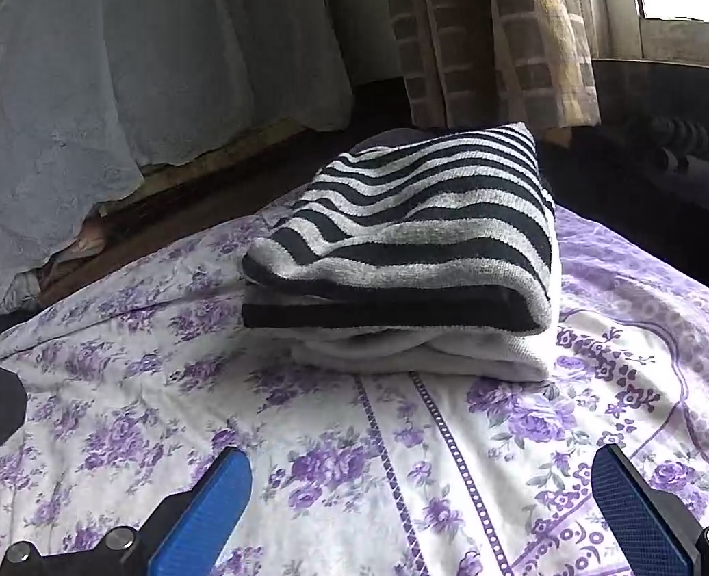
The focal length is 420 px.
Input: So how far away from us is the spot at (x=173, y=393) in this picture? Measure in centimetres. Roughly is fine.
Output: 30 centimetres.
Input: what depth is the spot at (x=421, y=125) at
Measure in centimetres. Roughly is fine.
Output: 53 centimetres.
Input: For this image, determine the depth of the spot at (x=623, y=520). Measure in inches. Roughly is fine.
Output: 3 inches.
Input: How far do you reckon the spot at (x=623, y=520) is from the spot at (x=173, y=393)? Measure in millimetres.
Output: 307 millimetres.
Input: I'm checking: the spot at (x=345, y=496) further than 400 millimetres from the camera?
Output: Nope.
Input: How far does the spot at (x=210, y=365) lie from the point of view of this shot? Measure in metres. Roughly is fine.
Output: 0.32 metres.
